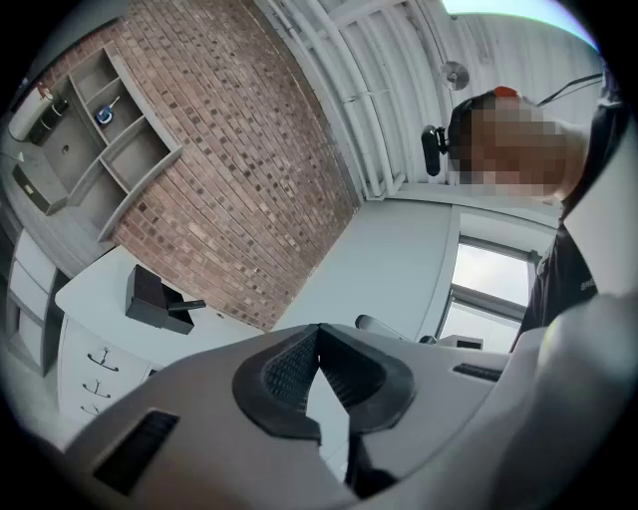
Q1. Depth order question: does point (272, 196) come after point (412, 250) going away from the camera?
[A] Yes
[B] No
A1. B

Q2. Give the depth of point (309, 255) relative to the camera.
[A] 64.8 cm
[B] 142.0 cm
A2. B

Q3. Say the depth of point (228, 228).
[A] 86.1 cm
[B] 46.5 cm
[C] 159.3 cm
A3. A

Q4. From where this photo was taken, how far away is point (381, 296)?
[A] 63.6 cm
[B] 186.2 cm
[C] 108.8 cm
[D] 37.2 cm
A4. C

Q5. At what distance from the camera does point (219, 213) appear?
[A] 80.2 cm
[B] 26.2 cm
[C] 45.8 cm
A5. A

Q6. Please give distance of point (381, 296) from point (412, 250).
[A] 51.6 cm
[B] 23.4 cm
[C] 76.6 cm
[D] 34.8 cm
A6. A

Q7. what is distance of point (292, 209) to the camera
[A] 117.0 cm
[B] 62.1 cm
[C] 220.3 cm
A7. A

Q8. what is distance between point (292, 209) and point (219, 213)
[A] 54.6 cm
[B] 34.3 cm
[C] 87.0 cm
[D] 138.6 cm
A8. A

